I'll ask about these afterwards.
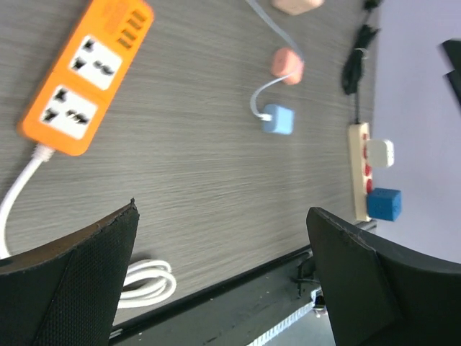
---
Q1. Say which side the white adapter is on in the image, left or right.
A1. right

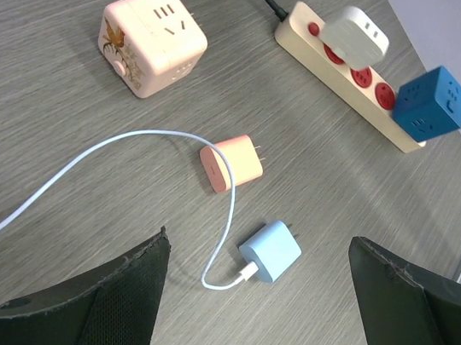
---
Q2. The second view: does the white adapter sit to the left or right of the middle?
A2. right

